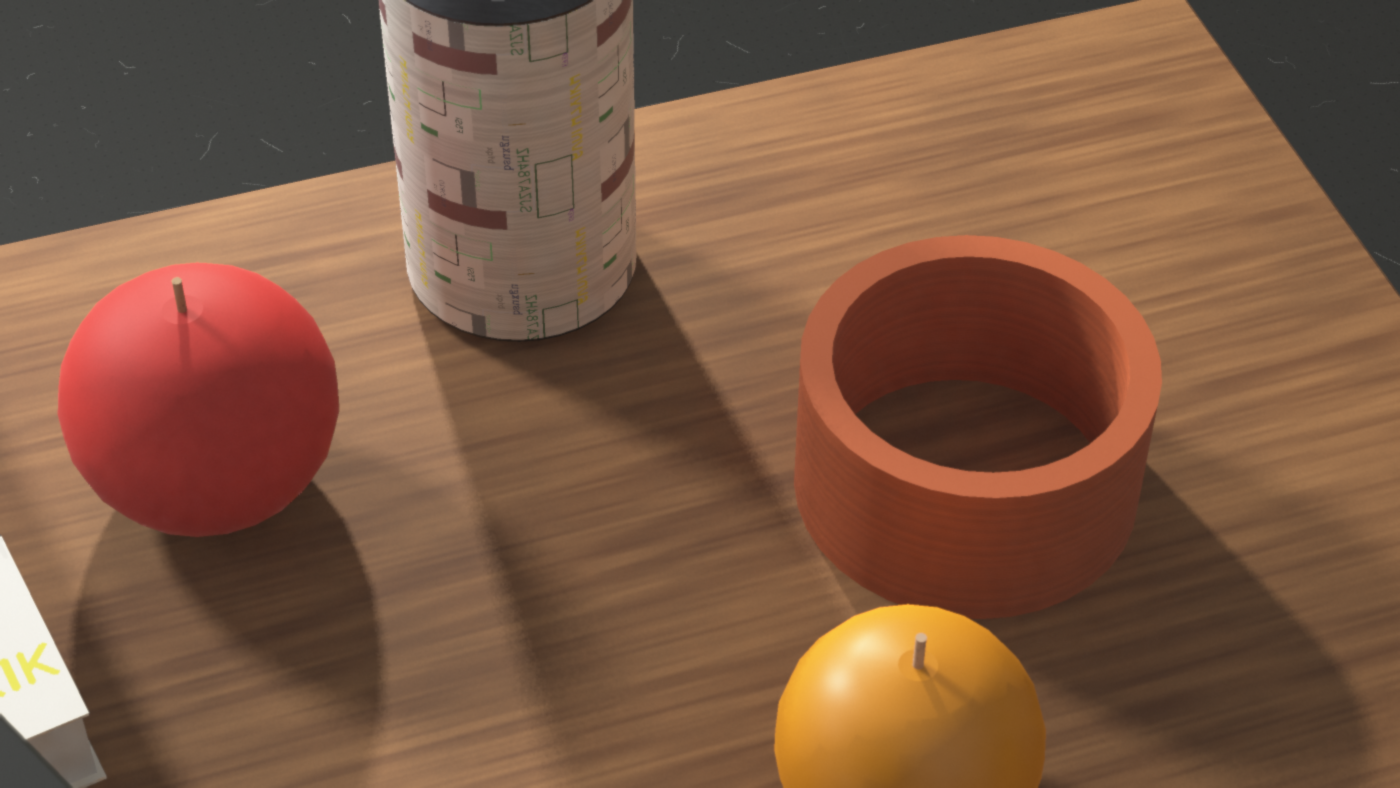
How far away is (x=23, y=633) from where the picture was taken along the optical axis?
639 millimetres

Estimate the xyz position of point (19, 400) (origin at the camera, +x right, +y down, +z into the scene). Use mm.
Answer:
(-188, 2, 727)

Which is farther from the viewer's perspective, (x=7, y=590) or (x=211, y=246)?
(x=211, y=246)

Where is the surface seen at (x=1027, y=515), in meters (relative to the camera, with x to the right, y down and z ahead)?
(0.081, 0.030, 0.649)

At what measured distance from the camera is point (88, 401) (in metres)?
0.656

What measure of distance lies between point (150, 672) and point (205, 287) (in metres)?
0.098

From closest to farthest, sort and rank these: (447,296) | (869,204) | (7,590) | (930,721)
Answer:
1. (930,721)
2. (7,590)
3. (447,296)
4. (869,204)

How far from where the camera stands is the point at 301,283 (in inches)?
29.88

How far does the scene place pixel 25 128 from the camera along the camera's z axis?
1.834 metres

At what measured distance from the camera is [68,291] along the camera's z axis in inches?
29.76

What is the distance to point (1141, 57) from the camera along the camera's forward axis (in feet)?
2.722

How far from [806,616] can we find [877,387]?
0.259ft

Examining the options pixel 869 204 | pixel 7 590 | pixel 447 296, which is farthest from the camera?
pixel 869 204

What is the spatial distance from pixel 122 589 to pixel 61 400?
0.053 metres

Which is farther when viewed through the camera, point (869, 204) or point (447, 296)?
point (869, 204)

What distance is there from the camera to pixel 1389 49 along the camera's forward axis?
1.901 metres

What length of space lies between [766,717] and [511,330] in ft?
0.470

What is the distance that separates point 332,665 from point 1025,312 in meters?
0.207

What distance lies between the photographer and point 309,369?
66.7 cm

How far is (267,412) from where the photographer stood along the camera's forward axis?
0.655 m

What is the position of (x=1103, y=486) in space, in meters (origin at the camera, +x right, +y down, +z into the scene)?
(0.100, 0.023, 0.655)

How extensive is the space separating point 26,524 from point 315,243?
126mm
